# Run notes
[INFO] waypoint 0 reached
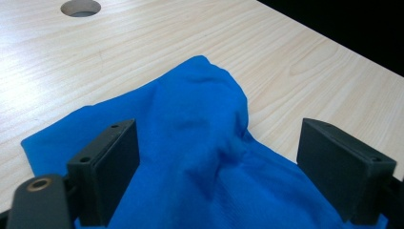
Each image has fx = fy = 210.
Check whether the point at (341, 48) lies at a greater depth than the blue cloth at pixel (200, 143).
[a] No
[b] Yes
b
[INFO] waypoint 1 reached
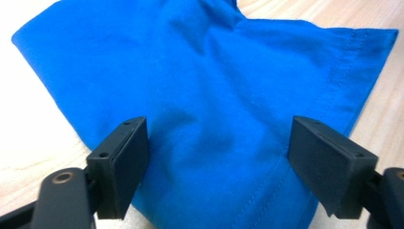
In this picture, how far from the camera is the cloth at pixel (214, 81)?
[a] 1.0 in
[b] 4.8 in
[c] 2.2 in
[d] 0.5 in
b
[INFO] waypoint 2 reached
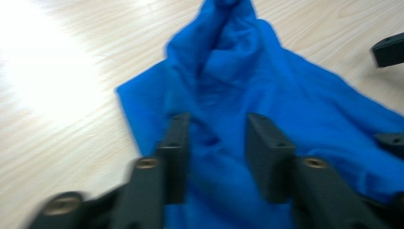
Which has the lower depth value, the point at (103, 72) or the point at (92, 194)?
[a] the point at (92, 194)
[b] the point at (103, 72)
a
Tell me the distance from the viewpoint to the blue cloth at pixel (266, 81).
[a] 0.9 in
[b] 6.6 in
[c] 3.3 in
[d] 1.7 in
b
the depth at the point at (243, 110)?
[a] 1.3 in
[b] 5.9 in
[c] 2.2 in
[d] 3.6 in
b
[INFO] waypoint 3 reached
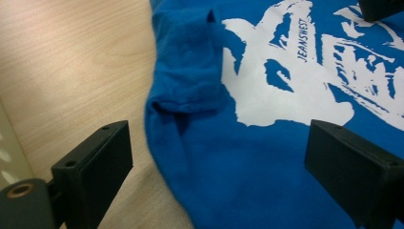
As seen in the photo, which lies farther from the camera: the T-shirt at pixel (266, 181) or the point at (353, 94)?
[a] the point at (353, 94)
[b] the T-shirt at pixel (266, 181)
a
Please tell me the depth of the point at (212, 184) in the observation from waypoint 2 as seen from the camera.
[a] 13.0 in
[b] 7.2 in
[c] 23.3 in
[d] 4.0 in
d
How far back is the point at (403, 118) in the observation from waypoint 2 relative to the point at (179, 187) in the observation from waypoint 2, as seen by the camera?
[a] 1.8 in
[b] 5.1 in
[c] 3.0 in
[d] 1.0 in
c
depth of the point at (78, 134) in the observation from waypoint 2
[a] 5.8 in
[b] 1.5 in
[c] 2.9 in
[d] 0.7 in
a
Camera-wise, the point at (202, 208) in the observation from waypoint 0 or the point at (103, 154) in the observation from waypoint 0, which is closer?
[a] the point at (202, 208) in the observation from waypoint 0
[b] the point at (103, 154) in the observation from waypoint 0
b
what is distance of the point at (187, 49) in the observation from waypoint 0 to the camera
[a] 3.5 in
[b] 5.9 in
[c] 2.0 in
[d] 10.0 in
d
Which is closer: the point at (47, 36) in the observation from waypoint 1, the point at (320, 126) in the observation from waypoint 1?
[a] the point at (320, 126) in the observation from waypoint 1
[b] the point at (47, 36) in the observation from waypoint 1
a
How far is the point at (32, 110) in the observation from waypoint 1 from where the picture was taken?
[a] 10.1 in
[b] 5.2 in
b
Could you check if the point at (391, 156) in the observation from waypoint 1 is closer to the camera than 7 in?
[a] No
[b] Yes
b
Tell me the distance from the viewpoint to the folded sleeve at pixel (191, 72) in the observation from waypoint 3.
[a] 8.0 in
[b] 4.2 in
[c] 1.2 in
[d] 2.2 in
b
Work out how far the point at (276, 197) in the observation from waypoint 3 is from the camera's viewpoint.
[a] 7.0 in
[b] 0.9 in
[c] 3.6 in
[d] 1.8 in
c
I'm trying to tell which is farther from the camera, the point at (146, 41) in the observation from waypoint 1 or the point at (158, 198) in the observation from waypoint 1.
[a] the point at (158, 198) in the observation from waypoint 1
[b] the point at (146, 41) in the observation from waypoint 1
b
